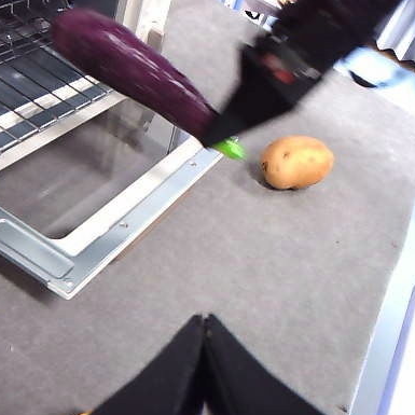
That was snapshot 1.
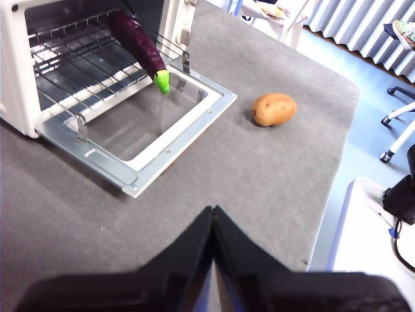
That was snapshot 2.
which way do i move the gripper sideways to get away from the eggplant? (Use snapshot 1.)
right
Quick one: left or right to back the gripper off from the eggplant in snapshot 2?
right
